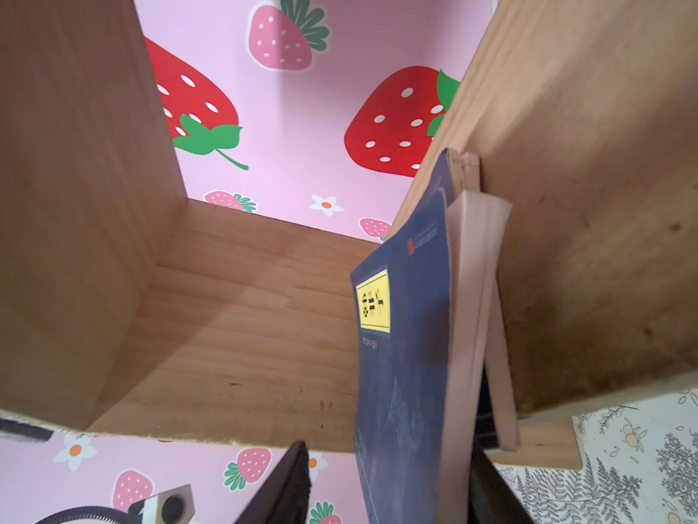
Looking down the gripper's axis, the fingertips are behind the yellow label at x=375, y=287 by 0.082 m.
